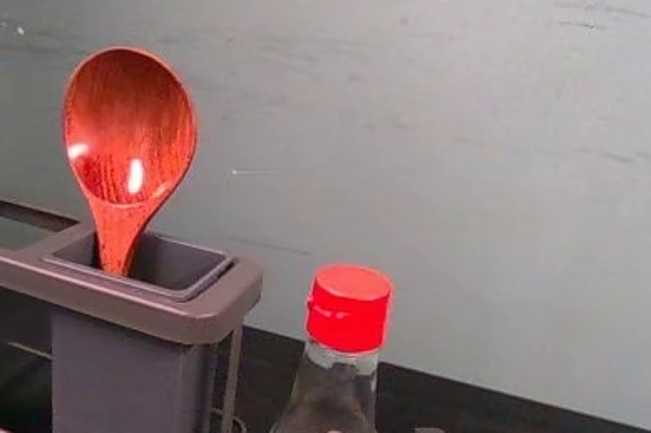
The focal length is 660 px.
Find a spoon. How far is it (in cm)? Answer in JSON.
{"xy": [129, 112], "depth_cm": 28.2}
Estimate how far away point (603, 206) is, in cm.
70.9
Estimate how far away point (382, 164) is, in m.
0.78
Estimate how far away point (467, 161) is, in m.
0.74
